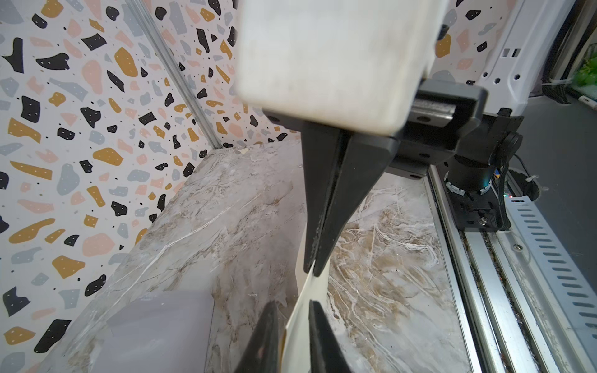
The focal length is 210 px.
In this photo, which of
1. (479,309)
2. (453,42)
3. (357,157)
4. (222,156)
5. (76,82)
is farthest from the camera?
(222,156)

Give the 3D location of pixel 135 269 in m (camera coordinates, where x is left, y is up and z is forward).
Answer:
(0.380, -0.162, 0.497)

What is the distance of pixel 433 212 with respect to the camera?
39.1cm

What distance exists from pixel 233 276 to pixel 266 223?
12.5 cm

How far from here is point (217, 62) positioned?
665mm

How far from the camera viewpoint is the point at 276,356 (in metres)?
0.08

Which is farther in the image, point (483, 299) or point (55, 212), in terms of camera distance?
point (55, 212)

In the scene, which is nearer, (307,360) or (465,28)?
(307,360)

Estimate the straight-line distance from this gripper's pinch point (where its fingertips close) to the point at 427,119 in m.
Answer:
0.11

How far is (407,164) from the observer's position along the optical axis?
13.2 centimetres

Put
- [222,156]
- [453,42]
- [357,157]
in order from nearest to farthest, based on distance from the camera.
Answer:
[357,157]
[453,42]
[222,156]

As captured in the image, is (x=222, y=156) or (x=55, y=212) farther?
(x=222, y=156)

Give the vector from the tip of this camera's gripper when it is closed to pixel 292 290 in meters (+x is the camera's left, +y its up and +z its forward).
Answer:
(0.003, -0.100, 0.267)

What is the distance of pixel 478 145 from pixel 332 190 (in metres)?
0.33

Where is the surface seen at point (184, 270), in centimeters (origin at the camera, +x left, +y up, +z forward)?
(23.9, -14.9, 45.5)

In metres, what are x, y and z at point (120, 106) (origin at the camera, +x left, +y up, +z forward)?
(0.465, 0.227, 0.557)

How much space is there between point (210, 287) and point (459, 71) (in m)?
0.78

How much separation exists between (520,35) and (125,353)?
0.73m

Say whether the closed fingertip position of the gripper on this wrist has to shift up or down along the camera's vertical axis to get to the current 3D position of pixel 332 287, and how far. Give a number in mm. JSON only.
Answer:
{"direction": "down", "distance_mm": 89}

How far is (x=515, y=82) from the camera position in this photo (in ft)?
0.88

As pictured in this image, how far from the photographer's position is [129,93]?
577mm

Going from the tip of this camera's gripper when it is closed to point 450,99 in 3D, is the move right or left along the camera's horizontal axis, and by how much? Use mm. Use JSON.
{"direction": "right", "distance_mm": 67}

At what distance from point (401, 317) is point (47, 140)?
28.70 inches

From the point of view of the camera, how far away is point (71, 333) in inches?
16.74

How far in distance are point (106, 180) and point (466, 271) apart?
77.6cm

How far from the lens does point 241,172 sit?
2.157 ft

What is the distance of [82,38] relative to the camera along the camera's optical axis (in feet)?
1.60
